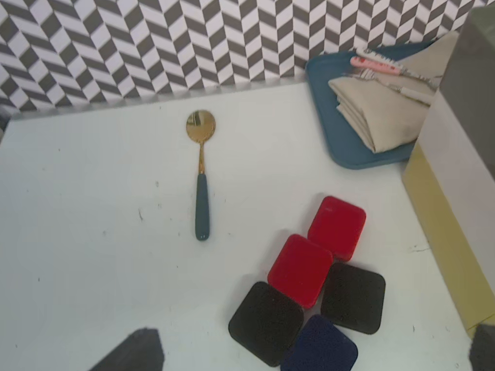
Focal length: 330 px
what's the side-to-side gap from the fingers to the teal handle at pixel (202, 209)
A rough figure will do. 114mm left
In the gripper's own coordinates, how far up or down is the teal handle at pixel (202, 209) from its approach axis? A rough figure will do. 156mm down
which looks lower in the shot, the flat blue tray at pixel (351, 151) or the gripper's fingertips the gripper's fingertips
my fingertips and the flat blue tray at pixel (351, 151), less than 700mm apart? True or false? true
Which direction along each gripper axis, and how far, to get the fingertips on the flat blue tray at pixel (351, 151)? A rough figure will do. 76mm right / 121mm down / 338mm forward
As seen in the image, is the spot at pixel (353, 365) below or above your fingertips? below
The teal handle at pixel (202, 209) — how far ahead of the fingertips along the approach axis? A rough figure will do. approximately 260mm
